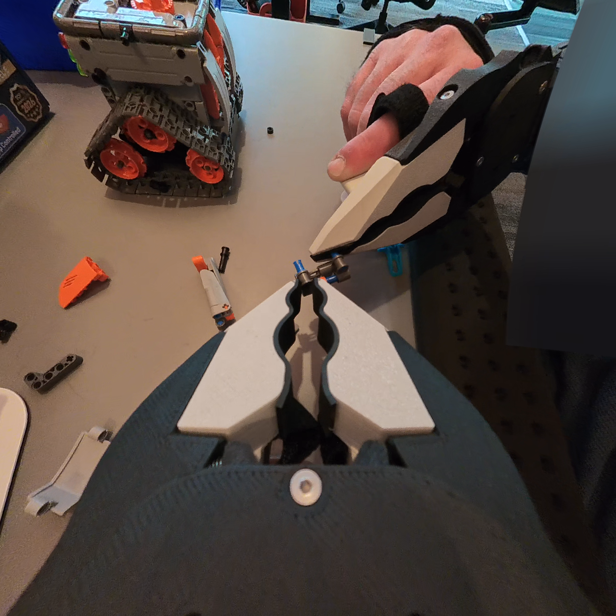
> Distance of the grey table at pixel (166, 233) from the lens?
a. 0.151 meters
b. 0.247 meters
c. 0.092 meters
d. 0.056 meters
b. 0.247 meters
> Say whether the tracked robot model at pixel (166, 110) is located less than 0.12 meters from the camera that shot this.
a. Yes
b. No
b. No
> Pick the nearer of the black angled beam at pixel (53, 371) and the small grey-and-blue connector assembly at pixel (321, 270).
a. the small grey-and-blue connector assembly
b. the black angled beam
a. the small grey-and-blue connector assembly
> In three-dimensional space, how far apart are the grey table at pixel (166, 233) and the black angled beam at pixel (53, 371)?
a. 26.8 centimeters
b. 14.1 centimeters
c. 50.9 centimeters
b. 14.1 centimeters
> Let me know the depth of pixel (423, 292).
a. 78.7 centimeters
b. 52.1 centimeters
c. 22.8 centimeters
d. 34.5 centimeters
c. 22.8 centimeters
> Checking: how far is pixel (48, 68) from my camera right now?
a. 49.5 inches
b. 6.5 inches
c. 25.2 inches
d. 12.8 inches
d. 12.8 inches
